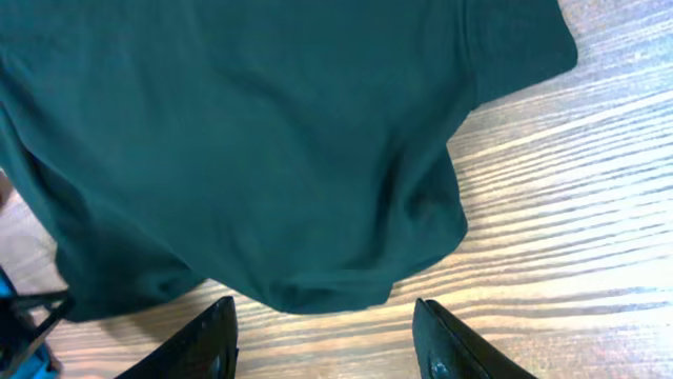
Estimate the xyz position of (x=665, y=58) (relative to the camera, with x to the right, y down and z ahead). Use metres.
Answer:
(0.195, -0.076, 0.199)

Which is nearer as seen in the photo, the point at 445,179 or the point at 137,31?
the point at 445,179

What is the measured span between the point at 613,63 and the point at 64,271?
0.553 m

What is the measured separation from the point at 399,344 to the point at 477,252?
11.0cm

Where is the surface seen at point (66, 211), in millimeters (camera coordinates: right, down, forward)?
(-293, 25, 372)

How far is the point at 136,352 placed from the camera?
16.30 inches

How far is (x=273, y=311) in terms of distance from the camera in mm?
332

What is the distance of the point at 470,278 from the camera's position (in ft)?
0.867

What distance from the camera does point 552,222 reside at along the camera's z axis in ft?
0.779

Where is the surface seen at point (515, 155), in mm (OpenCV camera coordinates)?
(127, -23, 235)

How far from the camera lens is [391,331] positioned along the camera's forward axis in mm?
297

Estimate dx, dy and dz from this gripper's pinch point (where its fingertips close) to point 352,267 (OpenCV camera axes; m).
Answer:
(0.016, 0.030, 0.184)

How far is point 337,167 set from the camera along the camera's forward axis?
0.872 feet

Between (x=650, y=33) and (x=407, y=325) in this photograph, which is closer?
(x=650, y=33)

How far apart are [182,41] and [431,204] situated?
24.4cm

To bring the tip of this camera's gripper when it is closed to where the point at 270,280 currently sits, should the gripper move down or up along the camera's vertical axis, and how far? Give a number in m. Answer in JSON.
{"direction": "down", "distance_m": 0.049}

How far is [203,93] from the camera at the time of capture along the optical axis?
0.288 meters

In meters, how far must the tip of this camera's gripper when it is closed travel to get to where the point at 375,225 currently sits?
0.174

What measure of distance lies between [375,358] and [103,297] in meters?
0.316

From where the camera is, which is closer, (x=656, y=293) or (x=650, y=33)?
(x=650, y=33)

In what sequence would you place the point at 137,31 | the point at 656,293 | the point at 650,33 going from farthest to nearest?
1. the point at 137,31
2. the point at 656,293
3. the point at 650,33

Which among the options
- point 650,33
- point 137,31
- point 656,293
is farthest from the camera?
point 137,31

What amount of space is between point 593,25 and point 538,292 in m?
0.182

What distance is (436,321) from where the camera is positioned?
7.8cm

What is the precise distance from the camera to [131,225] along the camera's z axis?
34.8cm

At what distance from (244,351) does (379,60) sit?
312mm

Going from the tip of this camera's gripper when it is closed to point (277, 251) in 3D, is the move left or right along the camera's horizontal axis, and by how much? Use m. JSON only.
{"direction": "left", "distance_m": 0.049}
